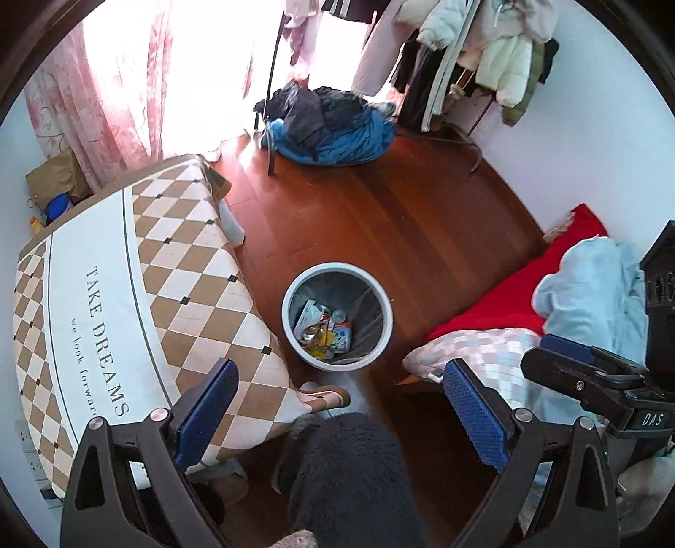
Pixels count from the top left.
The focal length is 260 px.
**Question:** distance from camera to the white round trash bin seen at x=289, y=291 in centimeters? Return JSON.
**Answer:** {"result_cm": 56.6}

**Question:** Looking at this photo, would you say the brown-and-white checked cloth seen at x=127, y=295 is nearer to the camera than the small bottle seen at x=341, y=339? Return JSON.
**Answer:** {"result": true}

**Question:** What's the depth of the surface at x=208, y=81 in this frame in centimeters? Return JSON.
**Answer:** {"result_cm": 67.0}

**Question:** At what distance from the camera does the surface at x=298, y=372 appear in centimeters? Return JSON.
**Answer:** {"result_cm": 75.7}

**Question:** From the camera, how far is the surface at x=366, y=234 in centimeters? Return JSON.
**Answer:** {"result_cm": 103.1}

